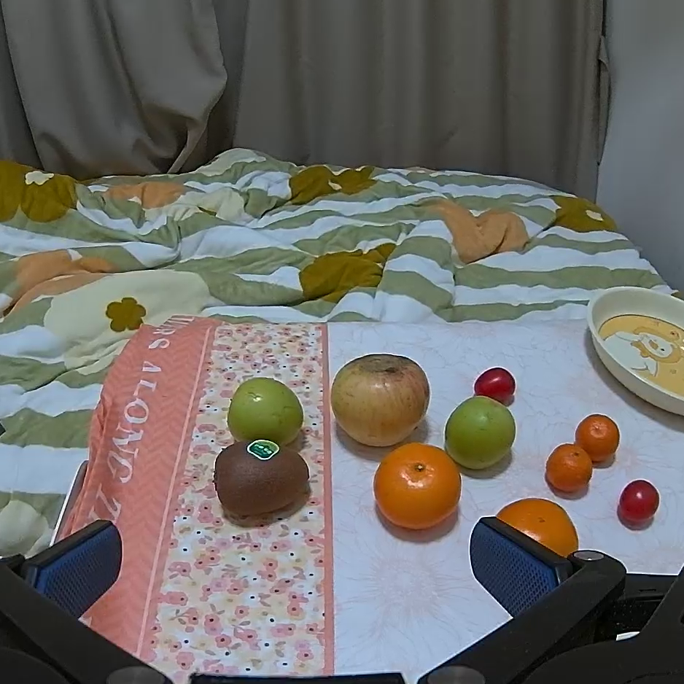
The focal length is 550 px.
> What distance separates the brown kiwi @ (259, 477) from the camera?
Its depth is about 13.9 inches.
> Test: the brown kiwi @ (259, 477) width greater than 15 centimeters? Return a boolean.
False
